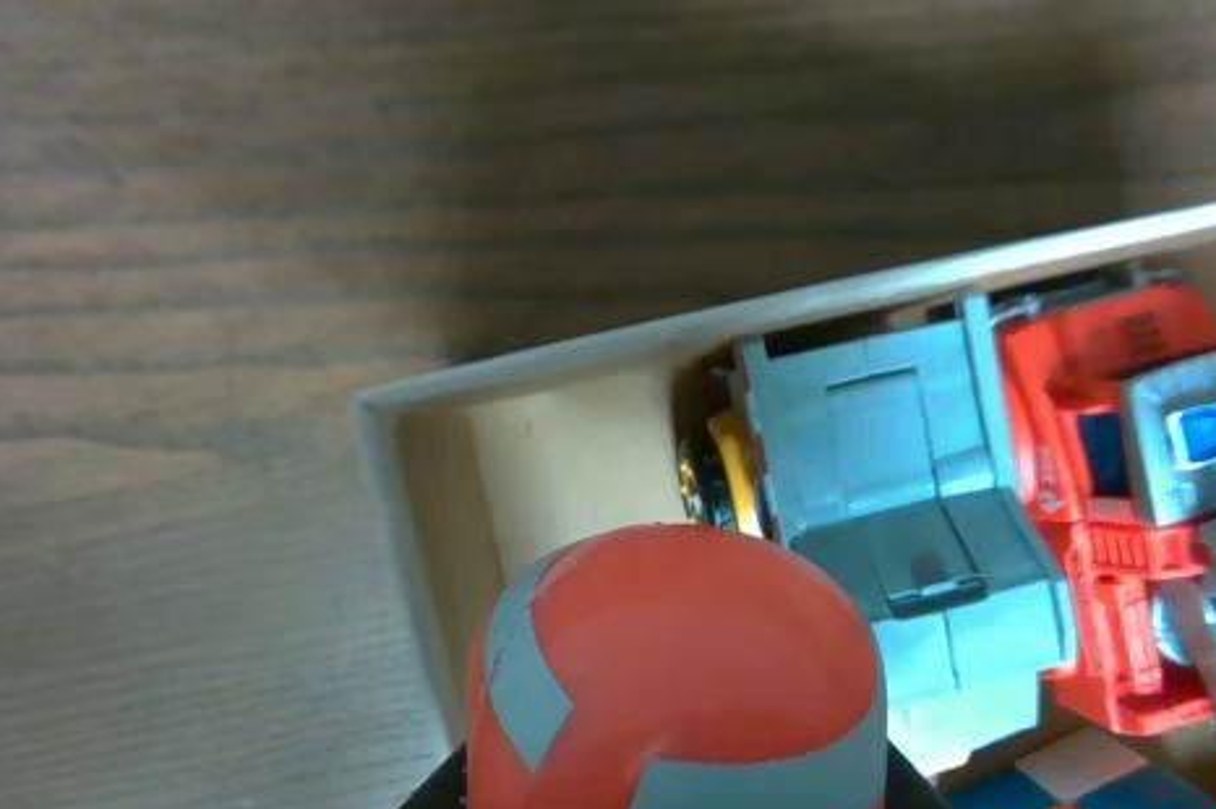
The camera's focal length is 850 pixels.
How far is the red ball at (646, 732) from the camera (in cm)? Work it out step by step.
Physical span ≈ 3.6 cm
Endpoints: (471, 732), (883, 732)
Span in pixels = 883 − 471 = 412 px
Depth = focal length × physical span ÷ span in pixels = 850 × 3.6 ÷ 412 = 7.4 cm
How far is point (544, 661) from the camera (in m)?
0.073
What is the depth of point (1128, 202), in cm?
22.8
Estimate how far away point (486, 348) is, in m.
0.209
